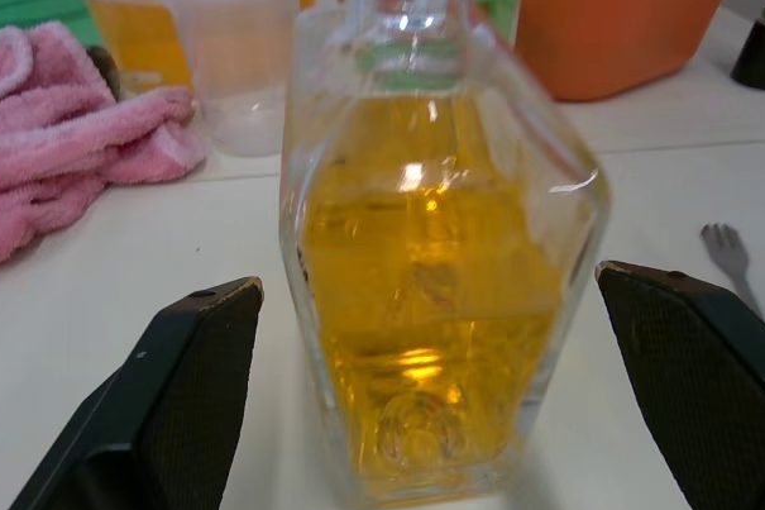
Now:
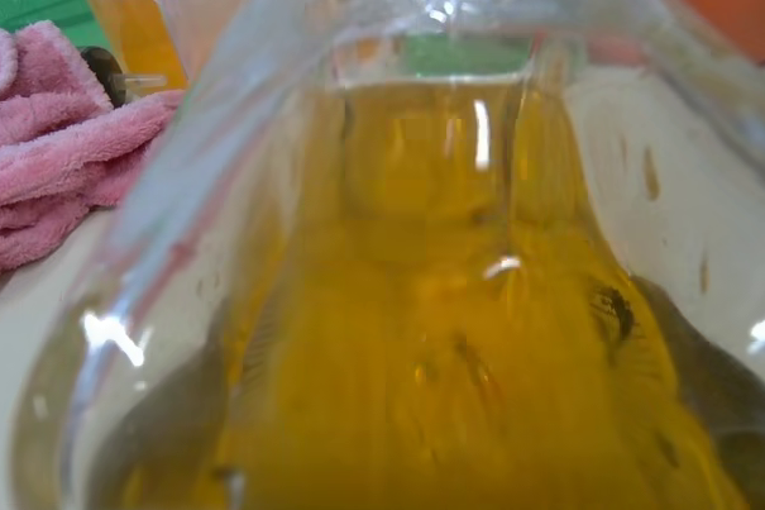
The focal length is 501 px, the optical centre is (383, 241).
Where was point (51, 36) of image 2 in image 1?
[61, 35]
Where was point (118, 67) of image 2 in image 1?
[114, 64]
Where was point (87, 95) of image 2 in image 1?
[93, 88]
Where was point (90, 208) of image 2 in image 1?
[105, 184]
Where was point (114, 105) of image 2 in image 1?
[116, 98]
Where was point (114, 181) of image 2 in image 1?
[125, 163]
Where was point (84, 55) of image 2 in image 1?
[88, 52]
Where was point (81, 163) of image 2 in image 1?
[103, 146]
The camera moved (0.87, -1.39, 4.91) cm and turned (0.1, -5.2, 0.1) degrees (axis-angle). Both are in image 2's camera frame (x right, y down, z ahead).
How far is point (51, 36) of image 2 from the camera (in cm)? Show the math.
In image 1: (61, 35)
Lens distortion: small
Without the rotation = (61, 35) rotated by (-0.1, 5.2, -0.1) degrees = (122, 47)
Parallax in x = 122 - 51 = 71 px
Pixels from centre = 122 - 383 = -261 px
Depth = (focal length * move right - pixels from centre * move ahead) / parallax = (501 * 0.87 - (-261) * 4.91) / 71 = (435.87 - (-1281.51)) / 71 = 1717.38 / 71 = 24.2 cm
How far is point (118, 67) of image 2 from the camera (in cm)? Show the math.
In image 1: (114, 64)
Lens distortion: small
Without the rotation = (114, 64) rotated by (-0.1, 5.2, -0.1) degrees = (170, 73)
Parallax in x = 170 - 118 = 52 px
Pixels from centre = 170 - 383 = -213 px
Depth = (focal length * move right - pixels from centre * move ahead) / parallax = (501 * 0.87 - (-213) * 4.91) / 52 = (435.87 - (-1045.83)) / 52 = 1481.7 / 52 = 28.5 cm
